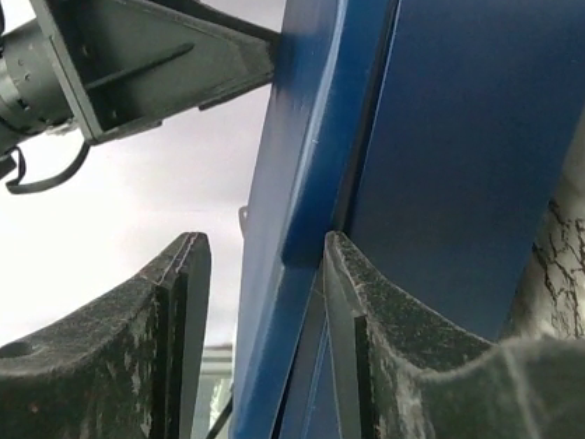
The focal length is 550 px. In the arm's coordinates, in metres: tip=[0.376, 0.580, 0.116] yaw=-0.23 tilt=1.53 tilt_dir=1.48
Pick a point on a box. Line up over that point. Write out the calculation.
Box: at (465, 139)
Going straight down, the gripper lands at: (395, 253)
Offset right in the picture ≈ 0.033 m
Offset up in the picture ≈ 0.019 m
Picture right, in the arm's axes = (cos(yaw), sin(yaw)) = (cos(-0.23), sin(-0.23)) = (0.974, -0.228)
Picture up, in the arm's axes = (-sin(yaw), cos(yaw)) = (0.228, 0.974)
Move = offset right · picture right + offset up · picture up = 0.033 · (0.974, -0.228) + 0.019 · (0.228, 0.974) = (0.036, 0.011) m
New position = tip + move = (0.376, 0.580) + (0.036, 0.011) = (0.412, 0.591) m
Length of the move = √(0.036² + 0.011²) = 0.038 m
Lined up before moving (within 0.02 m)? 0.038 ≥ 0.02, so no
